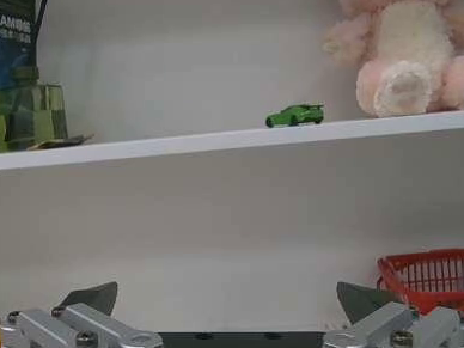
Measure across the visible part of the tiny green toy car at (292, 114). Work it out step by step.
True span: about 7.4 cm
Edges: (266, 117), (324, 112)
Span in pixels = sqrt((324 - 266)^2 + (117 - 112)^2) = 58 px
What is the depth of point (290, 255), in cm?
79.0
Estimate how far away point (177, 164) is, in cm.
78.2
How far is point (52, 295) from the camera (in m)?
0.828
